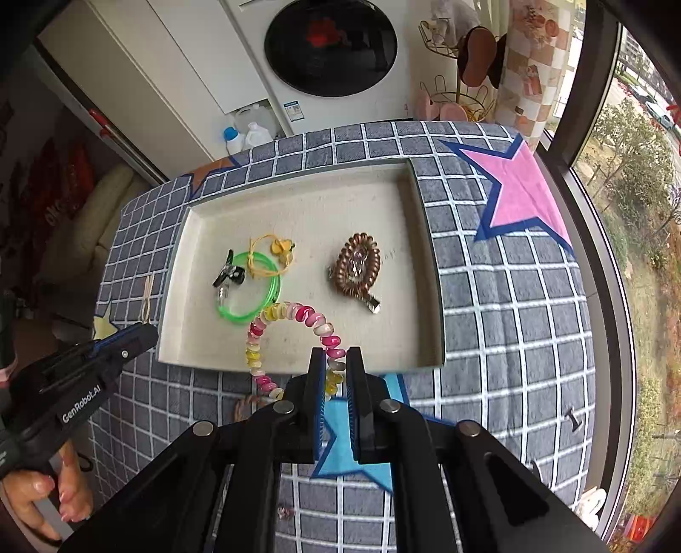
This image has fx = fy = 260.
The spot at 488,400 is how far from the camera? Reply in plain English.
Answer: The distance between the camera and the spot at 488,400 comes out to 18.7 centimetres.
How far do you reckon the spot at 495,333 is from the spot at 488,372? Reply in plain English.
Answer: The distance of the spot at 495,333 from the spot at 488,372 is about 3.7 centimetres.
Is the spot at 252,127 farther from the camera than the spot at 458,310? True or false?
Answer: True.
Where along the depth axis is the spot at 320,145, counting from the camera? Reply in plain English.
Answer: The camera sees the spot at 320,145 at a depth of 32.8 centimetres.
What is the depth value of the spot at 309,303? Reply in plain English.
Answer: In camera coordinates, the spot at 309,303 has a depth of 25.5 centimetres.
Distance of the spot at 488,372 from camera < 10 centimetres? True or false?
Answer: False.
